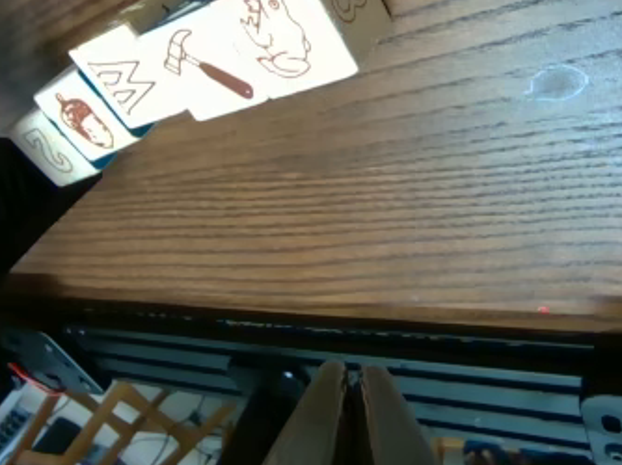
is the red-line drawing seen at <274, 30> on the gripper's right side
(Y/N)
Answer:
N.
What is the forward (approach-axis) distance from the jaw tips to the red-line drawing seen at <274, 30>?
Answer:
7.9cm.
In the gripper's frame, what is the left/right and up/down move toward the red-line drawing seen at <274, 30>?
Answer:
1.9cm to the left, then 4.1cm up.
